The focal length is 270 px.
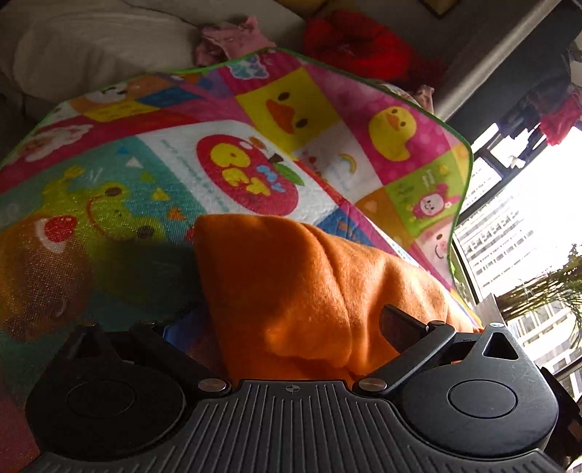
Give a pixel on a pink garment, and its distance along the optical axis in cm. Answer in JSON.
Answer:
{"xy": [233, 36], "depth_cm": 66.4}

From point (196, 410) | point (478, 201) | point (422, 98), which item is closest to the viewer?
point (196, 410)

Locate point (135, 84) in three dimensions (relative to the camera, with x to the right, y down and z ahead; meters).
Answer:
(-0.301, -0.303, 0.397)

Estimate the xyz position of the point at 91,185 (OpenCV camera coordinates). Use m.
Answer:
(-0.150, -0.042, 0.160)

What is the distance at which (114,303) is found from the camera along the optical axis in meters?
0.126

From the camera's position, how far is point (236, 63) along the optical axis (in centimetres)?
57.4

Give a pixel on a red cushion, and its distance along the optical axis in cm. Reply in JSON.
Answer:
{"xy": [356, 40], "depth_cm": 79.8}

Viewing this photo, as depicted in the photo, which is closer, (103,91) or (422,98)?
(103,91)

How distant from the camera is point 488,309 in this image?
1.420 meters

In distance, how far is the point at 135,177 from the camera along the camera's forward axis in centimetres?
19.0

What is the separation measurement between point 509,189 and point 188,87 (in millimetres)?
2989

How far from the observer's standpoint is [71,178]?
155mm

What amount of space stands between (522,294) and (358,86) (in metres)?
1.732

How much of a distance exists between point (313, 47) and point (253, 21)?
0.861 feet

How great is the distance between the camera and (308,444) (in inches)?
1.68

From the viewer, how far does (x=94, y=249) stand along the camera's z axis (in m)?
0.136

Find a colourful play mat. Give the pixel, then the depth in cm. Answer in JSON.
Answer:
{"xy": [255, 164], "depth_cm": 30.4}

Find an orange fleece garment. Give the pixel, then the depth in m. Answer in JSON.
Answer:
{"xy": [309, 291], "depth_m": 0.126}

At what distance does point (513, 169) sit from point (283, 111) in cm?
280.0

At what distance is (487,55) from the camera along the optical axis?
0.614 meters

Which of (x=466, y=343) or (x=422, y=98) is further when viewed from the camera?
(x=422, y=98)
